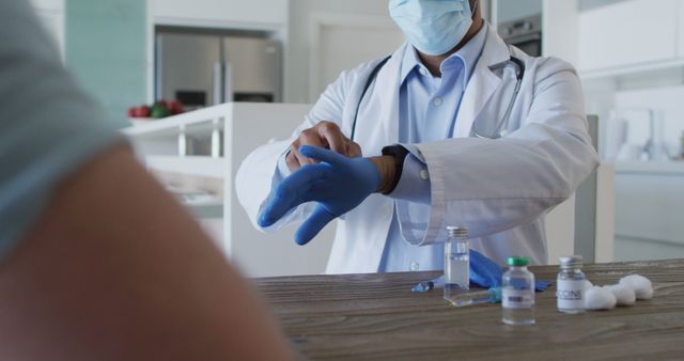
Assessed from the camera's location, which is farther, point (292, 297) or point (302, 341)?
point (292, 297)

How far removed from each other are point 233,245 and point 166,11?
11.3 ft

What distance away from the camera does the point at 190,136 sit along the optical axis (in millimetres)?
3684

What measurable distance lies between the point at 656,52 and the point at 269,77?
8.63 feet

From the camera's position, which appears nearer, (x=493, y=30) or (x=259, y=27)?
(x=493, y=30)

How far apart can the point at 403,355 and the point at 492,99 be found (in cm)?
81

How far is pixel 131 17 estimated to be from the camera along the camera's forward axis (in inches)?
194

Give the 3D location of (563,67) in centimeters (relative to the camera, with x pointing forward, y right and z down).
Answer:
(134, 41, -21)

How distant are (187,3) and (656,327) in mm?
4667

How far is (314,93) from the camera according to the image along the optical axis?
17.5ft

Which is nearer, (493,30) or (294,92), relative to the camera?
(493,30)

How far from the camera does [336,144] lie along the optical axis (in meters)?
1.11

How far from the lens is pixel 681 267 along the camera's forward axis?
1.12 metres

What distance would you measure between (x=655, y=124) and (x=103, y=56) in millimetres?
3482

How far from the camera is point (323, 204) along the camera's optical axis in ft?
3.30

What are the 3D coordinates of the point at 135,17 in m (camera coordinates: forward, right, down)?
(4.94, -1.40, -1.11)

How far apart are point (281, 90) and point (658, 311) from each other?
14.9 ft

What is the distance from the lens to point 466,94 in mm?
1315

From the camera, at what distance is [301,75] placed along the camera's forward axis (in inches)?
211

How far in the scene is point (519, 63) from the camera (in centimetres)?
135

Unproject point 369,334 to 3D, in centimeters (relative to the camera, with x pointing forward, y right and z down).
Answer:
(65, 2, 14)

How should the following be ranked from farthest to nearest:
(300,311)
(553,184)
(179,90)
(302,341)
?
(179,90)
(553,184)
(300,311)
(302,341)

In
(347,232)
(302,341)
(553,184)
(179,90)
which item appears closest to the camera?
(302,341)
